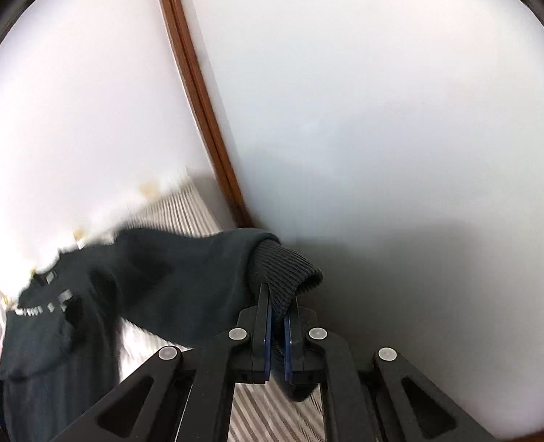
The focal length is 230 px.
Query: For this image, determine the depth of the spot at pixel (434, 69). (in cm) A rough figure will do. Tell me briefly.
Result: 9 centimeters.
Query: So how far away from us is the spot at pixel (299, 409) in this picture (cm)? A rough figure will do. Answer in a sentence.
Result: It's about 14 centimeters away.
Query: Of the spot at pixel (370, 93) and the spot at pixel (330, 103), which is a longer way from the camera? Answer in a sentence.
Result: It's the spot at pixel (330, 103).
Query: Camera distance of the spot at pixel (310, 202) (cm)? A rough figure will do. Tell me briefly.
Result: Somewhere near 32 centimeters.
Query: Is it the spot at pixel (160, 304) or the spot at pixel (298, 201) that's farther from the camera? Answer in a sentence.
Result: The spot at pixel (298, 201) is the farther one.
